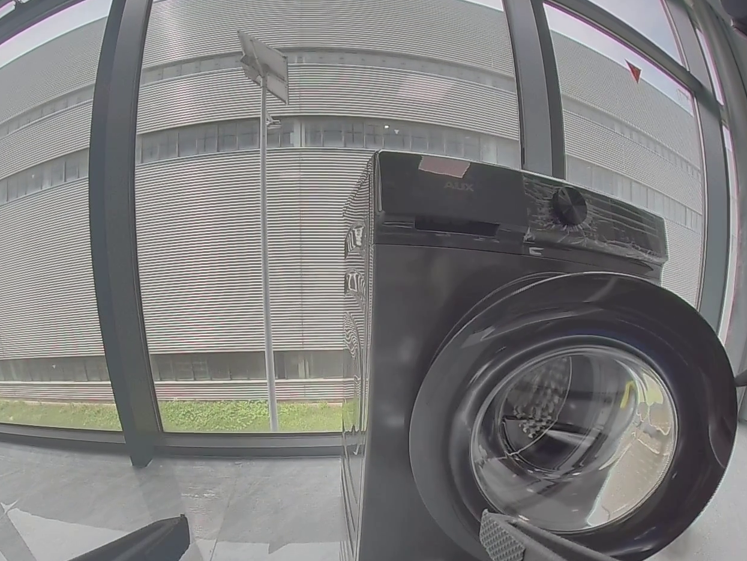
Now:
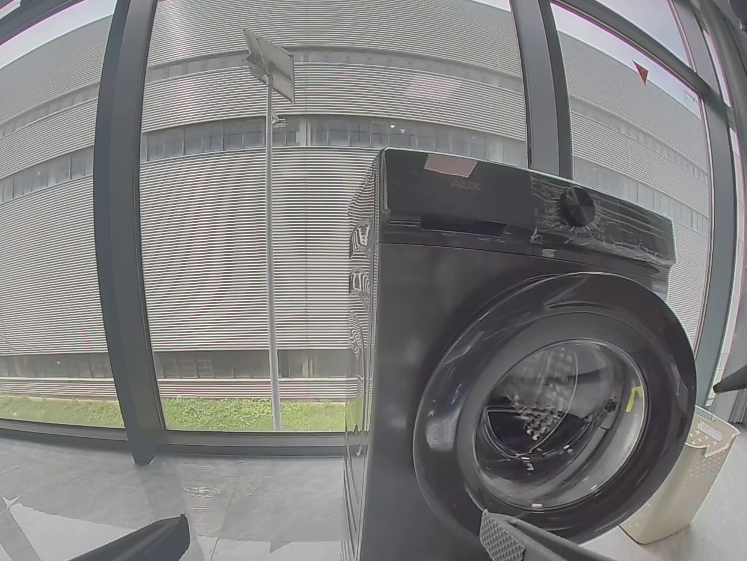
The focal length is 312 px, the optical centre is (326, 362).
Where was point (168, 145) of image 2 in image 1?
[163, 147]
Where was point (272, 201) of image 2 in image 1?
[267, 202]
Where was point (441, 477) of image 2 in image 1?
[439, 477]
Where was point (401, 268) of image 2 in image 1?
[396, 269]
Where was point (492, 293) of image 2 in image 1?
[487, 292]
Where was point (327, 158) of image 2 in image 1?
[321, 160]
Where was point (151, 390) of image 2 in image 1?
[148, 393]
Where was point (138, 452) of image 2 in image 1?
[135, 455]
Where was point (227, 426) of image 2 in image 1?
[224, 428]
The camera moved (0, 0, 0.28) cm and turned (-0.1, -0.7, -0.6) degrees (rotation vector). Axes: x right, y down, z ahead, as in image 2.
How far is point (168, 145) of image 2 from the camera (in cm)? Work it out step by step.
Same point in image 1: (163, 147)
Lens distortion: too large to triangulate
Depth by eye ≈ 84.4 cm
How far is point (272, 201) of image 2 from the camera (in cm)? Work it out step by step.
Same point in image 1: (267, 202)
Lens distortion: too large to triangulate
Depth by eye ≈ 92.0 cm
